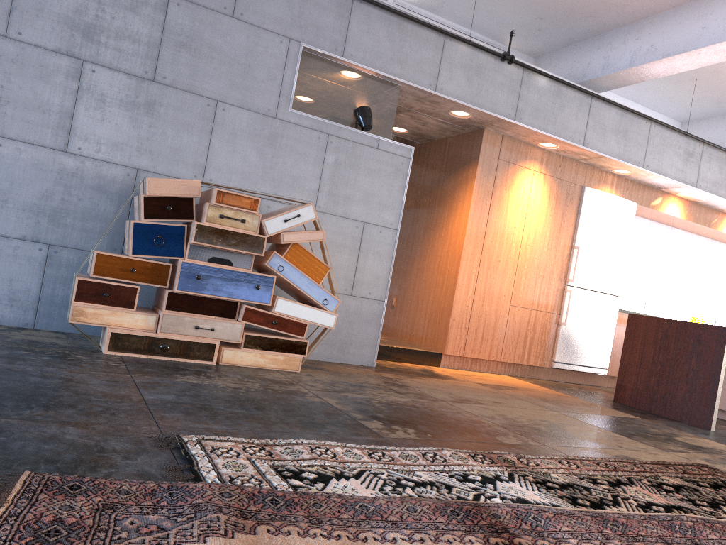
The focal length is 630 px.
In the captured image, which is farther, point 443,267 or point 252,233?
point 443,267

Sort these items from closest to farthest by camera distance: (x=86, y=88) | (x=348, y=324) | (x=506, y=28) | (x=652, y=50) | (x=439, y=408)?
1. (x=439, y=408)
2. (x=86, y=88)
3. (x=348, y=324)
4. (x=652, y=50)
5. (x=506, y=28)

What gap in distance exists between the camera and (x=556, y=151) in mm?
7423

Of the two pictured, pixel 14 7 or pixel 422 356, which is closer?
pixel 14 7

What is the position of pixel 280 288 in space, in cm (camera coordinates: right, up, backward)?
(-91, -2, -523)

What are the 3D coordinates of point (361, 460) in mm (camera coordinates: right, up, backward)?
(-115, -724, -2606)

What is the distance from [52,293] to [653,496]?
425 centimetres

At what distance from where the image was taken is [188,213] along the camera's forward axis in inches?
175

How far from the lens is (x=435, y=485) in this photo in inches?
97.3

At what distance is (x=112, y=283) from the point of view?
4259 mm

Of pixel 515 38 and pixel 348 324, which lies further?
pixel 515 38

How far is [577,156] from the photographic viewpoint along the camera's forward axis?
24.5 feet

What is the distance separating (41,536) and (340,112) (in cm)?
484

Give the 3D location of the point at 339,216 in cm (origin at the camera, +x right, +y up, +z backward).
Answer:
(-46, 64, -574)

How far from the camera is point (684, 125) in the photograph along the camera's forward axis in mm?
9280

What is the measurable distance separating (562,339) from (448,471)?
5.38 meters

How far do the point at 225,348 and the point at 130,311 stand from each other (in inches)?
27.4

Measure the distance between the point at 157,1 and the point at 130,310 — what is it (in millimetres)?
2439

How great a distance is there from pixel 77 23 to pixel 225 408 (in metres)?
3.28

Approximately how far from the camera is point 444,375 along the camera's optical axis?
639cm

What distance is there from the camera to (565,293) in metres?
7.73

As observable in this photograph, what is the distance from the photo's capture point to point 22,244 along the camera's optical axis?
4.58 metres

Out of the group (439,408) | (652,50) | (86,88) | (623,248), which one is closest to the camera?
(439,408)
